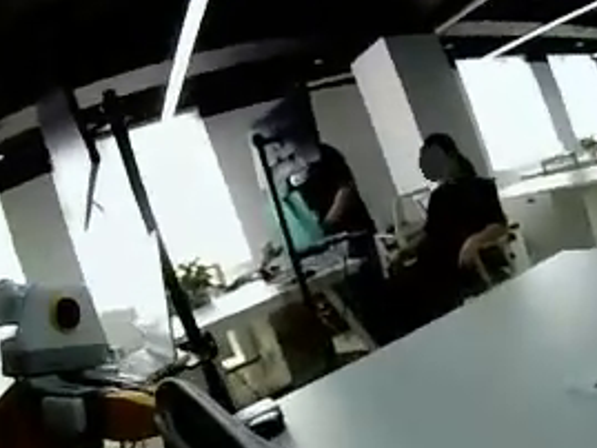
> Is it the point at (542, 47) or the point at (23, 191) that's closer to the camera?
The point at (23, 191)
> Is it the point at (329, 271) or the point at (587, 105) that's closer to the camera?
The point at (329, 271)
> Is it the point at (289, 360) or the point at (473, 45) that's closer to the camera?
The point at (289, 360)
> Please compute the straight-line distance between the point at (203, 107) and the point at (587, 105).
16.0 ft
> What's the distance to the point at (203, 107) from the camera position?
16.2 ft
